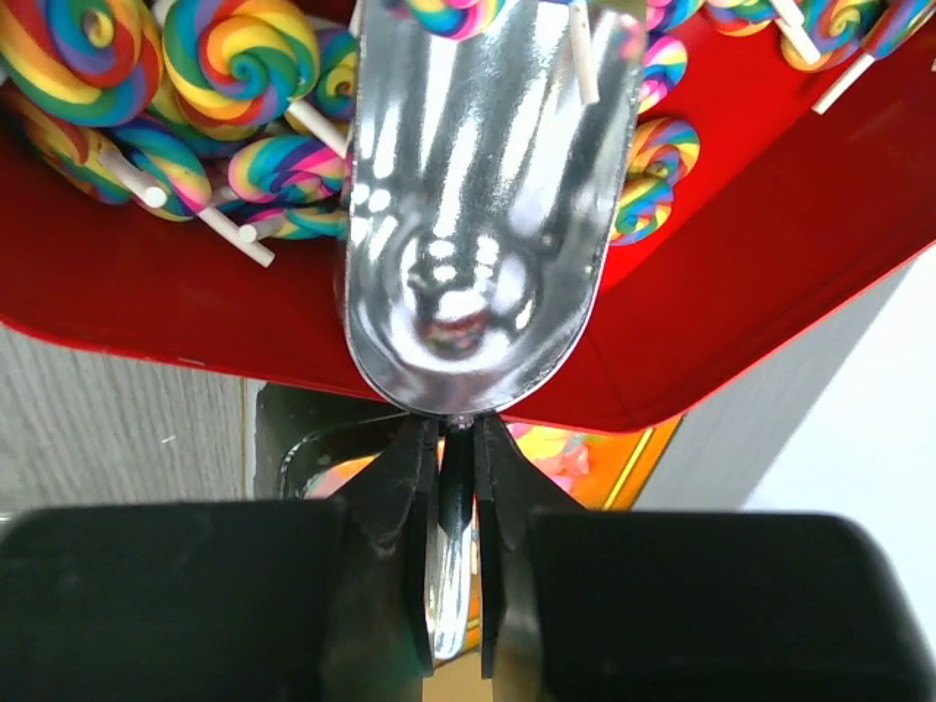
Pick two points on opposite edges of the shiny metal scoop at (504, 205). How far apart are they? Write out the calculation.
True size ≈ 5.4 cm
Edge pixels: (352, 196), (613, 213)
Apparent size = sqrt((613 - 352)^2 + (213 - 196)^2) = 262 px
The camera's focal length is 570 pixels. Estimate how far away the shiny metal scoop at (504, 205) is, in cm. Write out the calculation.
Depth = focal length * true size / apparent size = 570 * 5.4 / 262 = 11.7 cm
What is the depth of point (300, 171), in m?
0.121
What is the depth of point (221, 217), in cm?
12.1
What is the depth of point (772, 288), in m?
0.165
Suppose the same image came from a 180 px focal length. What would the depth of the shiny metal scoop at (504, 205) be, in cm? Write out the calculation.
Depth = focal length * true size / apparent size = 180 * 5.4 / 262 = 3.7 cm
